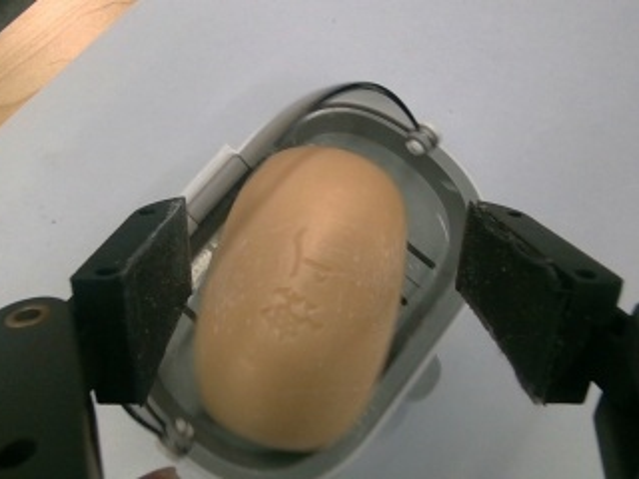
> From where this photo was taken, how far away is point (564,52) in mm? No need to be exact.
210
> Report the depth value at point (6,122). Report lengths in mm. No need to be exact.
198
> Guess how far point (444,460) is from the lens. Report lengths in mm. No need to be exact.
169
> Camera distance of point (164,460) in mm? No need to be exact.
167
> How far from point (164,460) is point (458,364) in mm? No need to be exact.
123
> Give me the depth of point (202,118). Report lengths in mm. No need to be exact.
200
